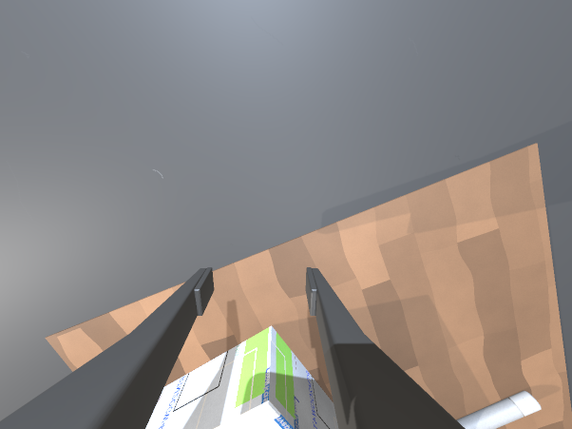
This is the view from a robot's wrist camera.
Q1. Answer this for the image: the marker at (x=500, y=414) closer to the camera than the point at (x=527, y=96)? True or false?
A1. false

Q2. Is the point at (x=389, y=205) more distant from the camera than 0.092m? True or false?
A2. true

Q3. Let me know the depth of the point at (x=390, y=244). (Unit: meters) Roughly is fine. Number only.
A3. 0.15

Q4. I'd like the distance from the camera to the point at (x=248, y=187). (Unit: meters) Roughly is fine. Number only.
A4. 0.13

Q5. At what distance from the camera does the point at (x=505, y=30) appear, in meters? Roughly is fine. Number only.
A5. 0.12

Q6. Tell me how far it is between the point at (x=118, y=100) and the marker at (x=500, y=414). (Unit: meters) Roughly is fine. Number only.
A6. 0.33

